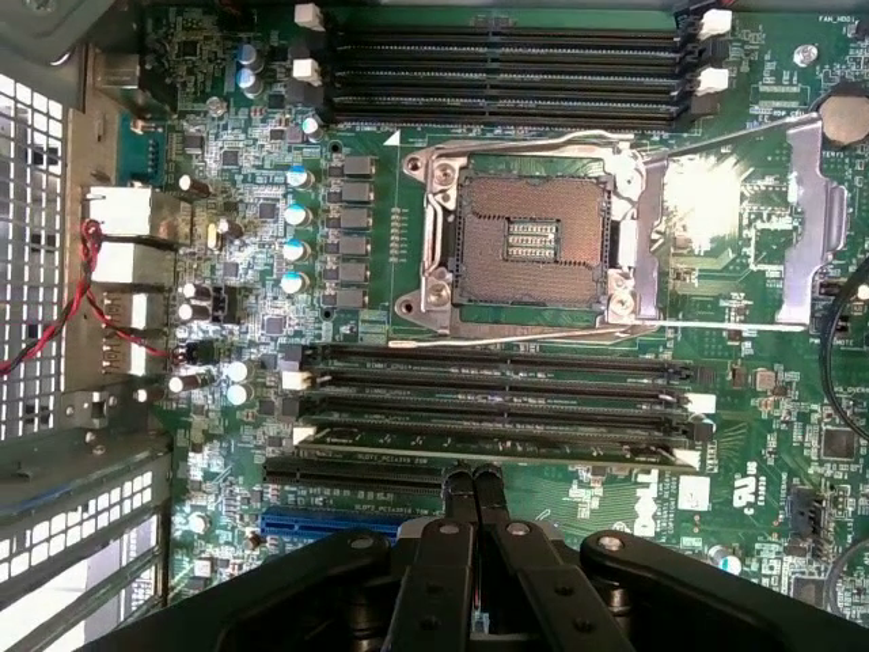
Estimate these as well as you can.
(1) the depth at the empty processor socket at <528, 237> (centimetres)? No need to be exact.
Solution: It's 21 centimetres away.
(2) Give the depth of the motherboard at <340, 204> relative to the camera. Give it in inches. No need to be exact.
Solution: Roughly 8 inches from the viewpoint.
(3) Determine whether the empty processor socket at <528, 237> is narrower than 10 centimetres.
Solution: yes
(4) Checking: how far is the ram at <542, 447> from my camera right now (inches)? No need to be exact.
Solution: Somewhere near 8 inches.
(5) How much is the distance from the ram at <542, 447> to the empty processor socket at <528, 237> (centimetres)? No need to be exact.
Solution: Around 8 centimetres, point to point.
